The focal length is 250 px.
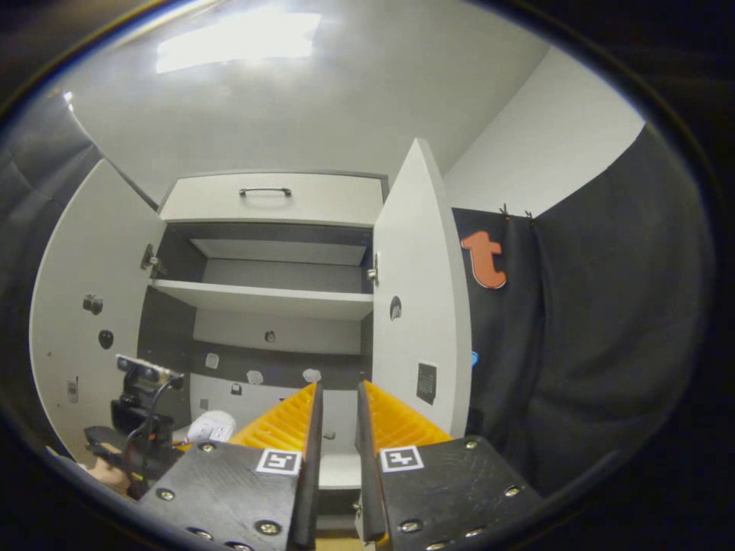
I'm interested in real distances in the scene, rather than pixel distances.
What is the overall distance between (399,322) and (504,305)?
0.683 meters

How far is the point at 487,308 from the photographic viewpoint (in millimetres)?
792

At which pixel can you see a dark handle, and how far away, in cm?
(265, 191), 49.5 cm

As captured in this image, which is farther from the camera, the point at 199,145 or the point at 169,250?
the point at 199,145

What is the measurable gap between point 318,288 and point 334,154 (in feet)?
5.190

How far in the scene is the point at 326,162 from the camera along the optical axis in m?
1.848

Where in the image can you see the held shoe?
(212, 426)

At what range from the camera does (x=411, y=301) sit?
0.264 m

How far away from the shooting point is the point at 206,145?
1386mm

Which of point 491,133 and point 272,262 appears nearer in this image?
point 272,262

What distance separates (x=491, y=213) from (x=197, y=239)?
3.813ft

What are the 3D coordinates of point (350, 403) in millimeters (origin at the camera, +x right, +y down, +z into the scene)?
(-38, 409, 605)

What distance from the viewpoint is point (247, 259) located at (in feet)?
2.254

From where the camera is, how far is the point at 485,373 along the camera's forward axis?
2.322 ft

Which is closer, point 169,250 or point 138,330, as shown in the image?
point 138,330

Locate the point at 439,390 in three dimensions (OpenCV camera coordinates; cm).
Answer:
(6.1, 10.4, 17.4)

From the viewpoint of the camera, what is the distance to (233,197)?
1.561 ft

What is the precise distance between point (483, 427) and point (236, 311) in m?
0.930

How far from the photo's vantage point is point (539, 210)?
99.3cm
